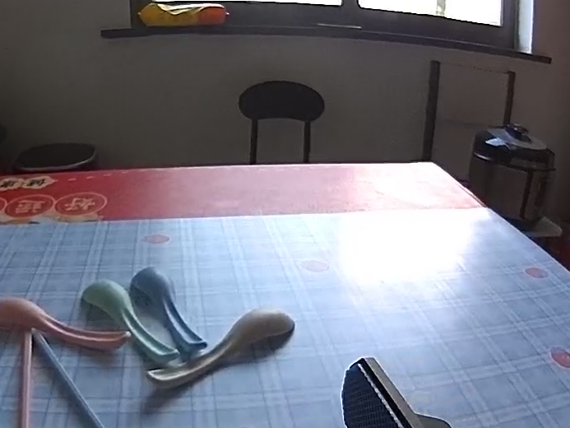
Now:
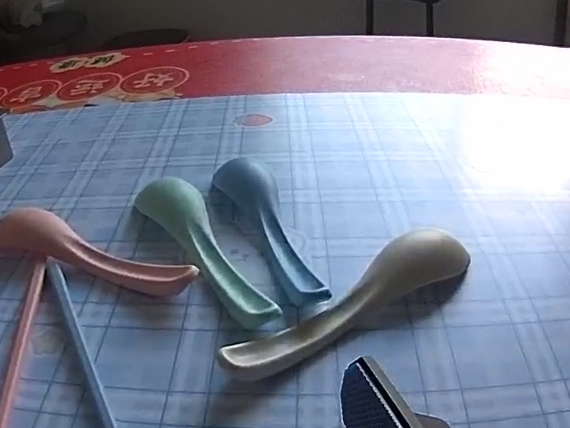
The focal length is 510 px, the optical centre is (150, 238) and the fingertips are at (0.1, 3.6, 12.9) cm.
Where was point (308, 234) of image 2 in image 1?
[194, 314]
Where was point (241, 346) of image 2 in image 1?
[159, 370]
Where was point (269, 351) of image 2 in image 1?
[175, 373]
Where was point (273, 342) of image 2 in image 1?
[176, 369]
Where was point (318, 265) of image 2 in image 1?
[200, 331]
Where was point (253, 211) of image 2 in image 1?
[159, 301]
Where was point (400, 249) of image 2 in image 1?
[248, 319]
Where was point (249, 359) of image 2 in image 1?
[165, 376]
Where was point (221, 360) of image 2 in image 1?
[149, 377]
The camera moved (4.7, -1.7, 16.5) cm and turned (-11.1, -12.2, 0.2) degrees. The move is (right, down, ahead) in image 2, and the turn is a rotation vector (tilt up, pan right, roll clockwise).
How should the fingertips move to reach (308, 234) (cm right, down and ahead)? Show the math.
Match in image 1: (194, 314)
Lens distortion: too large to triangulate
Estimated depth ~ 26.4 cm
Right of the camera ~ 8.5 cm
Down from the camera ~ -0.2 cm
Offset = (right, down, depth) - fingertips = (8.5, -0.2, 26.4) - (0.1, 3.6, 12.9) = (8.4, -3.8, 13.5) cm
Would the fingertips close on that exact spot? no
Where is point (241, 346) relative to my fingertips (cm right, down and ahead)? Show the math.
Match in image 1: (159, 370)
Lens distortion: small
Corrected for the turn = (159, 370) rotated by (11.1, 12.2, -0.2) degrees = (268, 270)
Shift in y = 270 - 346 = -76 px
Pixels from centre = 270 - 238 = 32 px
Depth = (focal length * move down - pixels from centre * move ahead) / shift = (510 * (-1.7) - 32 * 16.5) / (-76) = (-867 - 528) / (-76) = -1395 / (-76) = 18.4 cm
Right of the camera ~ 3.4 cm
Down from the camera ~ 4.0 cm
Offset = (right, down, depth) - fingertips = (3.4, 4.0, 18.4) - (0.1, 3.6, 12.9) = (3.3, 0.4, 5.5) cm
Would the fingertips close on that exact spot? no
